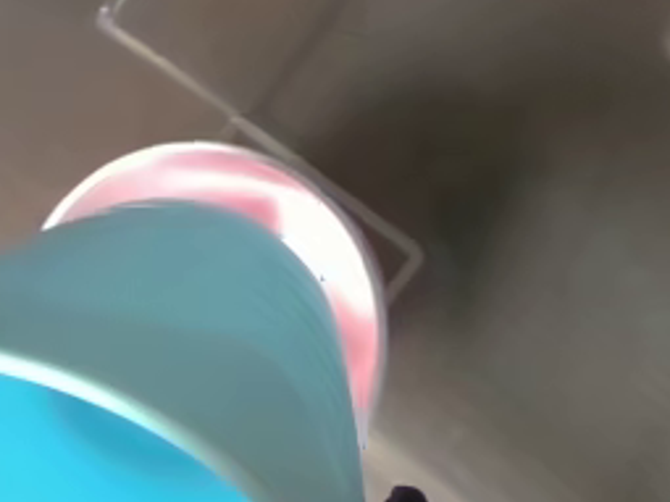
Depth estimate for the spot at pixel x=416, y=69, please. 9.8 inches
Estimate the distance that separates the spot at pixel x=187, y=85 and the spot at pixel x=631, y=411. 6.4 inches
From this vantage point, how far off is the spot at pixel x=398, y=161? 9.9 inches
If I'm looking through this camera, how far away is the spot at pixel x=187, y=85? 10.3 inches
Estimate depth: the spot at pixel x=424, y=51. 9.8 inches
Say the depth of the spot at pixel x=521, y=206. 9.6 inches
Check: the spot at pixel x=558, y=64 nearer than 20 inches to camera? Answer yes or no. Yes
